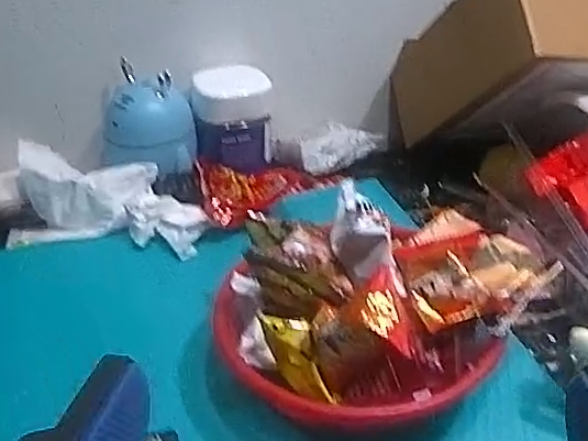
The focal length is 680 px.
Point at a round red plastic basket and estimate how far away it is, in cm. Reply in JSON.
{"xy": [411, 409], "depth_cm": 33.7}
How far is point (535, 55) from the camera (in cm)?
48.3
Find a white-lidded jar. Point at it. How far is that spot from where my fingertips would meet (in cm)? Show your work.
Where the fingertips would meet: at (348, 364), depth ~ 13.1 cm
White-lidded jar: at (229, 97), depth ~ 57.9 cm
Ahead = object depth - fingertip depth = 57.9 - 13.1 = 44.8 cm
Right of the fingertips ~ -10.5 cm
Down from the fingertips ~ -11.4 cm
Total distance = sqrt(ahead**2 + right**2 + down**2) = sqrt(44.8**2 + (-10.5)**2 + (-11.4)**2) = 47.4 cm
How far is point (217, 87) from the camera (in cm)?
58.8
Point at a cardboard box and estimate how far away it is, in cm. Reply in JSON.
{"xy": [583, 8], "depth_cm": 51.1}
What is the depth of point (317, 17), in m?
0.640
